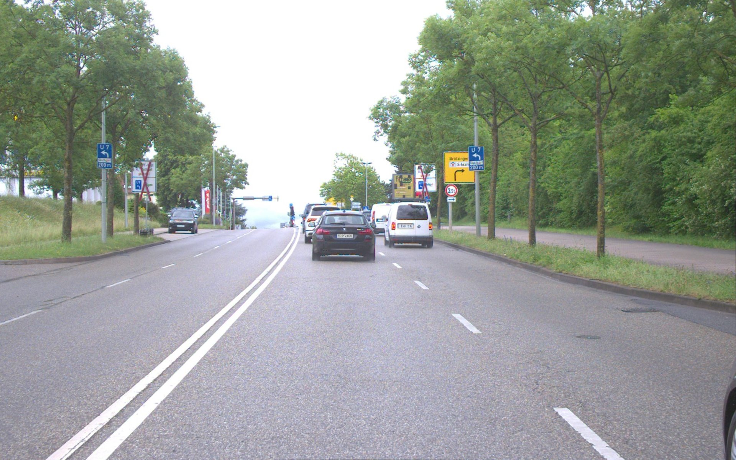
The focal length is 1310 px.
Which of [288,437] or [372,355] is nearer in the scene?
[288,437]

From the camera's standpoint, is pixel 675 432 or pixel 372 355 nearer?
pixel 675 432

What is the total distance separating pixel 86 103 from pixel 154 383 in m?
38.2

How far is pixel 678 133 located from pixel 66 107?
23086mm

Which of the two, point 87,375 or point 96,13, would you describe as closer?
point 87,375

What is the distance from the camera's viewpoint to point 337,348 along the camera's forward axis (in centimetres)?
1437

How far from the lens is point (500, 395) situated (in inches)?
430

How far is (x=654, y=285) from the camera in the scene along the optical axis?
23655mm

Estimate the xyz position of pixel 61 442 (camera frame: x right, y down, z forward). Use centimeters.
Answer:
(-198, 140, 857)

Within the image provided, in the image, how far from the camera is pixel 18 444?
856 cm

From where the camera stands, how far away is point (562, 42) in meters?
27.9

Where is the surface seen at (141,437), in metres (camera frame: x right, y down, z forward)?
(-1.49, 1.40, 8.71)

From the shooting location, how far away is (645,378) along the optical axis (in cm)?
1218

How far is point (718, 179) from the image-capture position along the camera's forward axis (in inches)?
1731

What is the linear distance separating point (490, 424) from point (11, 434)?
3332 millimetres

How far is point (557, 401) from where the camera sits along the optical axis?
1069 cm

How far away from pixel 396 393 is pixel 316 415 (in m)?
1.25

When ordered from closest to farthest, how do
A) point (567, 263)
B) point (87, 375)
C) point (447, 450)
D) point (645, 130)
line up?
1. point (447, 450)
2. point (87, 375)
3. point (567, 263)
4. point (645, 130)

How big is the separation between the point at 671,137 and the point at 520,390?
4070 centimetres

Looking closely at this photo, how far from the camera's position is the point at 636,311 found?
20590 millimetres

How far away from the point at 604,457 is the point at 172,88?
4258 centimetres

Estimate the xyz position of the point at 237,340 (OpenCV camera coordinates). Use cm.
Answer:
(-148, 132, 1515)

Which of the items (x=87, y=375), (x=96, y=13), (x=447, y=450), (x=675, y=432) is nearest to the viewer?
(x=447, y=450)
